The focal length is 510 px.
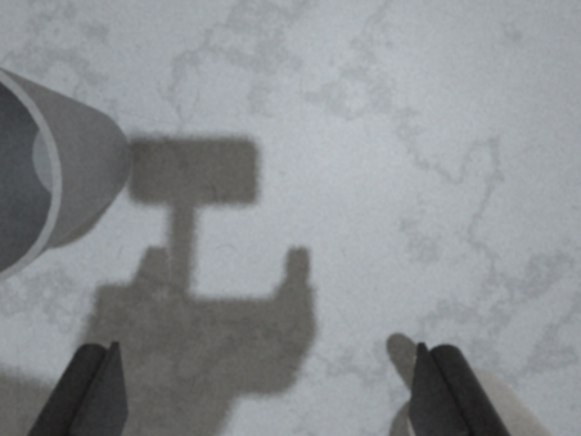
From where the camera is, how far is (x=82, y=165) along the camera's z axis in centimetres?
18.7

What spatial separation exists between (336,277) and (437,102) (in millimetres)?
107

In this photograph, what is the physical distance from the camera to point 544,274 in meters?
0.286

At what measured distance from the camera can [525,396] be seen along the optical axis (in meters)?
0.297

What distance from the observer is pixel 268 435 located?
302 mm

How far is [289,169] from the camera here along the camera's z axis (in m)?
0.276

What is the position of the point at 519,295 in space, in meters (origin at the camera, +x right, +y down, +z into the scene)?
(0.126, 0.043, 0.287)

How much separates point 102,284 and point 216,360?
8.0 cm

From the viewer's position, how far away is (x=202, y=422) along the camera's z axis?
0.301m

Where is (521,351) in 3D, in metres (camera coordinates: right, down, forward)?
(0.129, 0.076, 0.293)

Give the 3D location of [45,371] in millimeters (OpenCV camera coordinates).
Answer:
(-148, 92, 295)

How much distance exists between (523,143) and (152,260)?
0.210m

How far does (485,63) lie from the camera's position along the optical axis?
0.877 ft

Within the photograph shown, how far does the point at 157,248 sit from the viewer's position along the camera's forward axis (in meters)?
0.283

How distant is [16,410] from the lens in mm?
300
